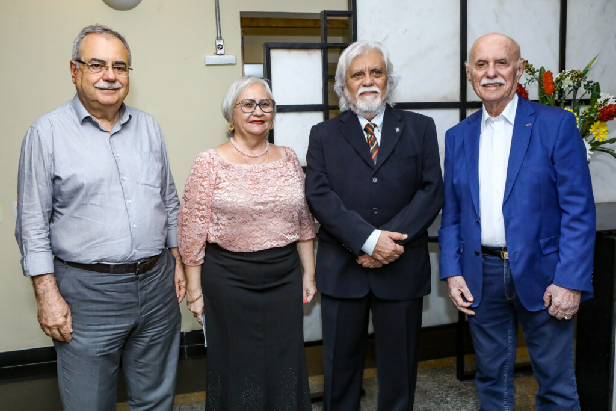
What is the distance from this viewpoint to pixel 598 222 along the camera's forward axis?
9.04ft

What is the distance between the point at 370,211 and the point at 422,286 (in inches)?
15.2

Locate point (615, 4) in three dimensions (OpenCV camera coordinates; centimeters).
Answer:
(177, -116, 277)

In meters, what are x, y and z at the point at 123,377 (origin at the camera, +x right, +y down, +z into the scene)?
(-1.17, 1.09, 3.05)

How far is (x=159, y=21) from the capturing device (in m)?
3.15

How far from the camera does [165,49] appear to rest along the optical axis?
318cm

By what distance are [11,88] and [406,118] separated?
8.20 feet

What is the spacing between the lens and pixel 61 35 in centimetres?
304

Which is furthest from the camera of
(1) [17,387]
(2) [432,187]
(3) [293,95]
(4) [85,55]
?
(1) [17,387]

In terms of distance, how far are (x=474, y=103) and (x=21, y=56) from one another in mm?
2764

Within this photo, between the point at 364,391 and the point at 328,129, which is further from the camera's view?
the point at 364,391

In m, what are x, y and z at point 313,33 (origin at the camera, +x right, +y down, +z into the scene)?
(0.06, -1.76, 4.93)

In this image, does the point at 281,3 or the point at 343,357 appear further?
the point at 281,3

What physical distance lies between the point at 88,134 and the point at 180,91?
1.66 meters

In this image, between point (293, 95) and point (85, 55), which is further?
point (293, 95)

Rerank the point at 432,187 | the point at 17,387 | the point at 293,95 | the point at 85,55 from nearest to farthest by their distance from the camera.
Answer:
1. the point at 85,55
2. the point at 432,187
3. the point at 293,95
4. the point at 17,387

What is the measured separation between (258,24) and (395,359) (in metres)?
3.46

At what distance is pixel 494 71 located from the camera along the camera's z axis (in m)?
1.84

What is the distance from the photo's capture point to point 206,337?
79.5 inches

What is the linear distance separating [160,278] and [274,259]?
45cm

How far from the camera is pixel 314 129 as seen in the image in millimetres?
2109

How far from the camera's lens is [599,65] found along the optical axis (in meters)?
2.80

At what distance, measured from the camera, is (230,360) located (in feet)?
6.55
